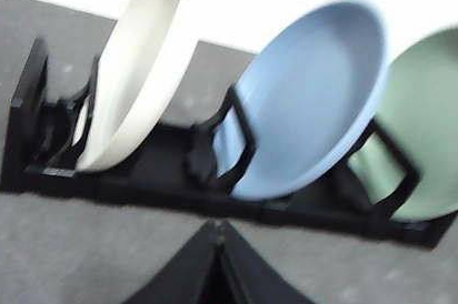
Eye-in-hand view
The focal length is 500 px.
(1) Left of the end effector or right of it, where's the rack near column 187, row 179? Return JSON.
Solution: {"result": "left"}
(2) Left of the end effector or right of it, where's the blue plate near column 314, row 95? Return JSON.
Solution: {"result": "right"}
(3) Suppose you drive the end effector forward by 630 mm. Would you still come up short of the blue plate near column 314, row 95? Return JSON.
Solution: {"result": false}
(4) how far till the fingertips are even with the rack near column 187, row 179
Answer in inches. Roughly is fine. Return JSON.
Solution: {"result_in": 12}
